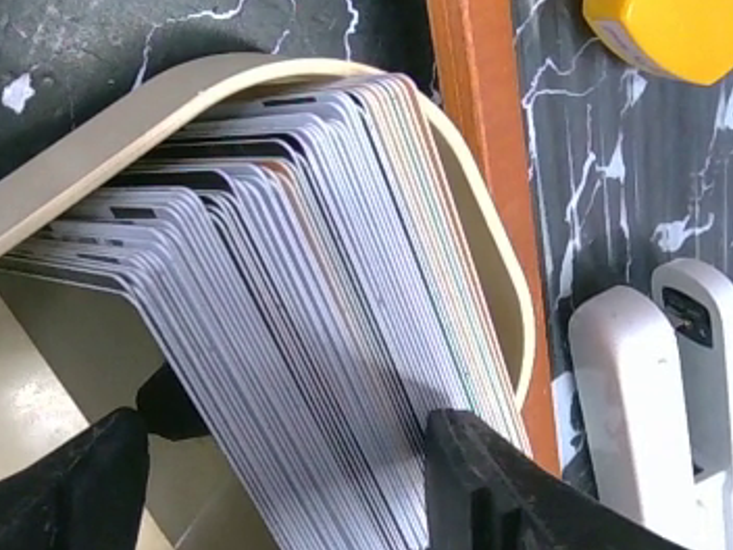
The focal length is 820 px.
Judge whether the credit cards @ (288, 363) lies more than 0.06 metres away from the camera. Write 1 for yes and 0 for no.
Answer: 1
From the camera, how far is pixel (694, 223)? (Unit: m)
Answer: 0.245 metres
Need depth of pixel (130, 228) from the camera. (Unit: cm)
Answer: 12.0 centimetres
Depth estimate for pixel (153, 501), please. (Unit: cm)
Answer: 18.0 centimetres
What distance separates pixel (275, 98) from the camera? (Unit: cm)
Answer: 13.3 centimetres
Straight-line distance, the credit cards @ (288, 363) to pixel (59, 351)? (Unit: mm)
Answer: 55 millimetres
